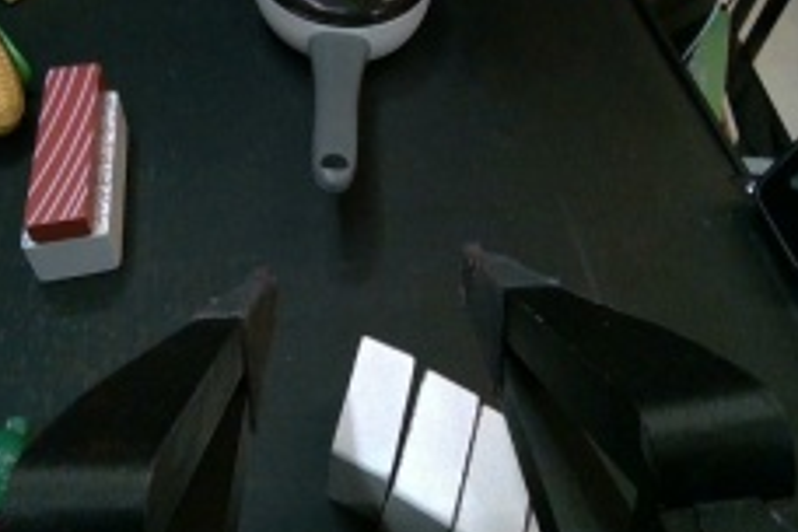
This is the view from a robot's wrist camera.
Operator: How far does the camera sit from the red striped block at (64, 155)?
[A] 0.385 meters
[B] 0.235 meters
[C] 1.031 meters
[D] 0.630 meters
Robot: B
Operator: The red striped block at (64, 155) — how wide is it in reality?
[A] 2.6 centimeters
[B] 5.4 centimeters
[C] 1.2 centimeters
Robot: A
